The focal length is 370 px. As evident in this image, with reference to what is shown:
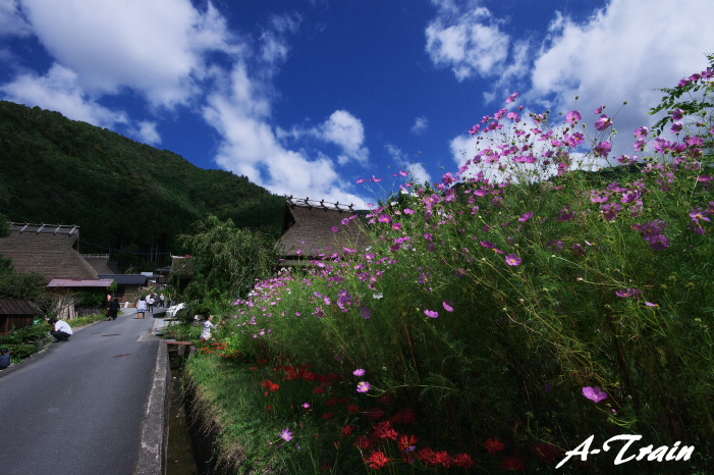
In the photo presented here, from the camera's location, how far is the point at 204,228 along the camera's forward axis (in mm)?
14164

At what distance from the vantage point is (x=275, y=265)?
13.4m

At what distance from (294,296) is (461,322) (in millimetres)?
3245

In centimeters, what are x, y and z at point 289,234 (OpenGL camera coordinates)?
(-325, 12, -1798)

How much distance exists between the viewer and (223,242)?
1279cm

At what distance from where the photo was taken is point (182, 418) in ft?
19.1

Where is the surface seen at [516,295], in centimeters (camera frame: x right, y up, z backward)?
(75, -27, -175)

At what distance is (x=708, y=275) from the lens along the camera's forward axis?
1261 mm

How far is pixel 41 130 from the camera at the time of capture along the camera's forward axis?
5922 centimetres

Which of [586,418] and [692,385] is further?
[586,418]

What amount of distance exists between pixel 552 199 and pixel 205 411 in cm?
458

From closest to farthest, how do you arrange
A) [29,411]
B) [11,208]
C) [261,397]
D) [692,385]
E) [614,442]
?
[692,385] < [614,442] < [261,397] < [29,411] < [11,208]

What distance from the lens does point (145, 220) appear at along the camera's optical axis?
63625 millimetres

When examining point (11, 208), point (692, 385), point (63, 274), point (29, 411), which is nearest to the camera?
point (692, 385)

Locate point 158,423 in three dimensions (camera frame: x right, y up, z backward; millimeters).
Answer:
(-2339, -2189, -4387)

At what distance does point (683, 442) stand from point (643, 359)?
0.30m

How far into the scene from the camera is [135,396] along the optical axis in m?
5.86

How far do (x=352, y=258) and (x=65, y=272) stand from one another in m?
33.7

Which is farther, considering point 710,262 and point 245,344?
point 245,344

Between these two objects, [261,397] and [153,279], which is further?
[153,279]

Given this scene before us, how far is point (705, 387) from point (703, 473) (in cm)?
37

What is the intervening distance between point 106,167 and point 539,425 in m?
76.3

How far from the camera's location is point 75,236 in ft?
107
